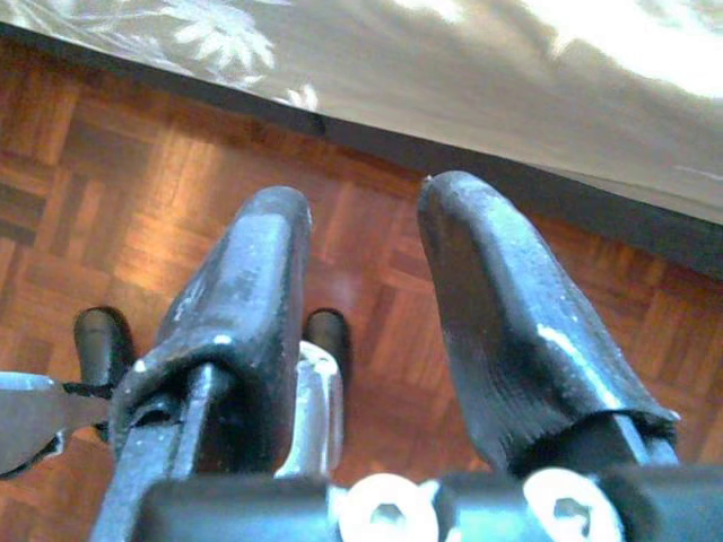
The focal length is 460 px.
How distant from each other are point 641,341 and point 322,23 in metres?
0.69

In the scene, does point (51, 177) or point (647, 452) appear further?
point (51, 177)

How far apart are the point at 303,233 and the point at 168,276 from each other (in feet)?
2.19

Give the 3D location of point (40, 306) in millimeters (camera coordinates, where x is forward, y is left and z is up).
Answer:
(697, 496, -63)

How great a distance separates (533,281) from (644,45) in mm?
286

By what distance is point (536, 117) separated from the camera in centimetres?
33.3

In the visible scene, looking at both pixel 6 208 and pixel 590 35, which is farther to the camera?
pixel 6 208

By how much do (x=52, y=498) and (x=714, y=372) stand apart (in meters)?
1.05

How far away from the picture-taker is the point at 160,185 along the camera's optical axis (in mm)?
680

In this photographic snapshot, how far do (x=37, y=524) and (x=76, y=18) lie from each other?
733 millimetres

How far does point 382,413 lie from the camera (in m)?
0.69

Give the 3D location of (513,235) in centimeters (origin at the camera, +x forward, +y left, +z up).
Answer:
(6.7, -2.2, 0.5)

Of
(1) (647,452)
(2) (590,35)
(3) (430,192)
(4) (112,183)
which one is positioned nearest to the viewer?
(1) (647,452)

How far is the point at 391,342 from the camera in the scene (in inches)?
27.20

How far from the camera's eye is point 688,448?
2.369 ft

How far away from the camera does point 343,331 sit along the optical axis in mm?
686

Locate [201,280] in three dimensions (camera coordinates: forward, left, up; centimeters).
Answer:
(6.3, 2.2, -0.2)

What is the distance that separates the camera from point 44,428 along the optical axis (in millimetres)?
423

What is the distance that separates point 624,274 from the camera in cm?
70.9

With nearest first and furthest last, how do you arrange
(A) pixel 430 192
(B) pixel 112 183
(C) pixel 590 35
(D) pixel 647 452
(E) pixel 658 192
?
1. (D) pixel 647 452
2. (A) pixel 430 192
3. (C) pixel 590 35
4. (E) pixel 658 192
5. (B) pixel 112 183

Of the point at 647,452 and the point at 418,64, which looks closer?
the point at 647,452

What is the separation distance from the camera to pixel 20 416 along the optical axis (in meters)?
0.40

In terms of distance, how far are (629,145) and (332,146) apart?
42.9cm
